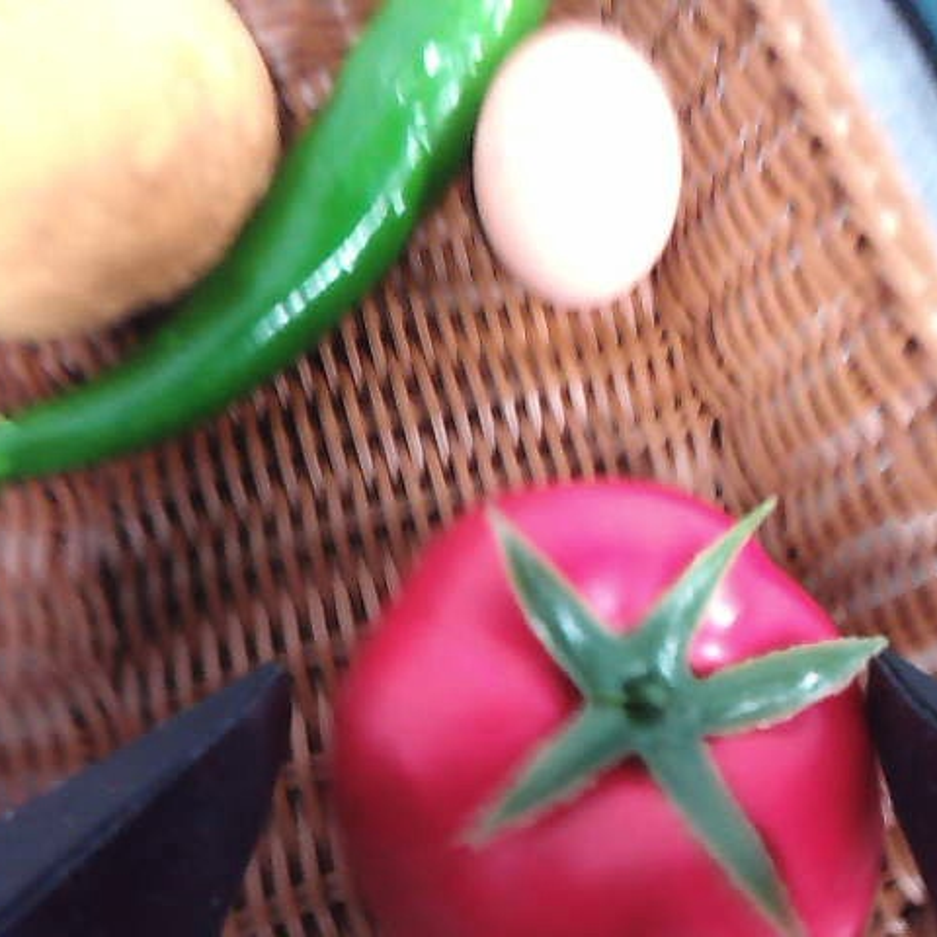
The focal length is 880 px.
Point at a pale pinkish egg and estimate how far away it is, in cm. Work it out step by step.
Position in the image: (580, 161)
Opposite edges: (473, 164), (682, 164)
Span in pixels = 682 − 473 = 209 px
Actual span ≈ 4.4 cm
Depth = focal length × actual span ÷ span in pixels = 880 × 4.4 ÷ 209 = 18.5 cm
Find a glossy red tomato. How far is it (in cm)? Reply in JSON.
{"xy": [608, 723], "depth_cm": 10.9}
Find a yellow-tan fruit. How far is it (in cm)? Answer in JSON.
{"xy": [88, 157], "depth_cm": 14.2}
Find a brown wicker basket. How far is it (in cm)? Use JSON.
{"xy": [588, 393], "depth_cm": 20.4}
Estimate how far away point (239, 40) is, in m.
0.169
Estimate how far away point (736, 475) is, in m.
0.195
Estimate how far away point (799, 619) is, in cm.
11.9
